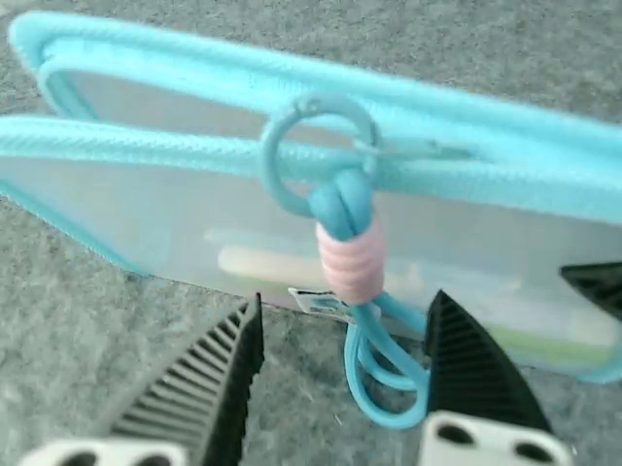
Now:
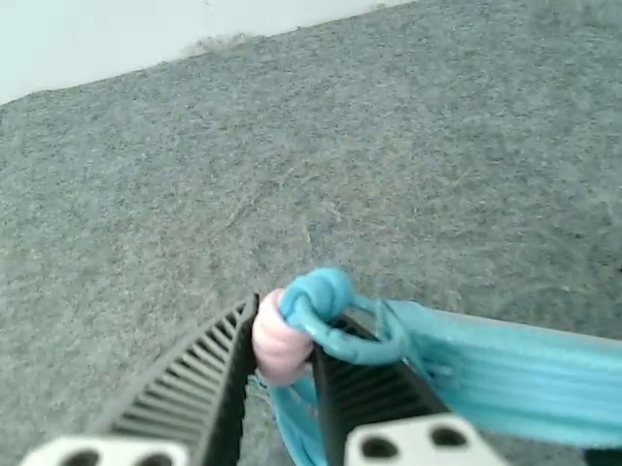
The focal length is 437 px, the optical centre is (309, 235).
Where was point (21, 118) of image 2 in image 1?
out of view
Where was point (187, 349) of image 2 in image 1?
on the gripper
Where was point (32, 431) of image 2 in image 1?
out of view
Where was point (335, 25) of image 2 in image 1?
out of view
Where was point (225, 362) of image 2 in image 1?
on the gripper
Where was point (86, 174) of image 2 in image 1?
out of view
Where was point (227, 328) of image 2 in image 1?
on the gripper
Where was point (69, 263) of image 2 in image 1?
out of view
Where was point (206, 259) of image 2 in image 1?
[42, 245]
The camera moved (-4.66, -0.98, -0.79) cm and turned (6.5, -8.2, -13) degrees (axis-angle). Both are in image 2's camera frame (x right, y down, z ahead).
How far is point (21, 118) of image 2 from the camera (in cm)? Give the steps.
Match in image 1: out of view, so can't triangulate
Depth by eye ≈ 35.4 cm
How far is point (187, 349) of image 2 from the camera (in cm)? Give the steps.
Match in image 1: it moves with the camera, so can't triangulate
Depth by eye ≈ 9.7 cm
